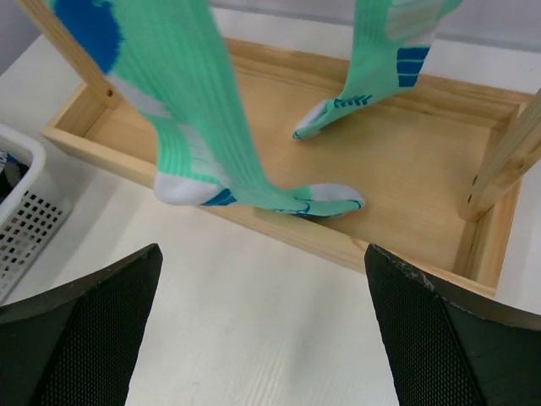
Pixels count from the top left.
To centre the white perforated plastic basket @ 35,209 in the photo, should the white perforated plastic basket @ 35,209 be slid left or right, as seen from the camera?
Right
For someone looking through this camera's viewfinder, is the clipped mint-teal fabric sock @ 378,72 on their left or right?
Right
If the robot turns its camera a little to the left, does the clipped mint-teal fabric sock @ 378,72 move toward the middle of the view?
No
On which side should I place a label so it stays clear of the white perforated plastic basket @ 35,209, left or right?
Right
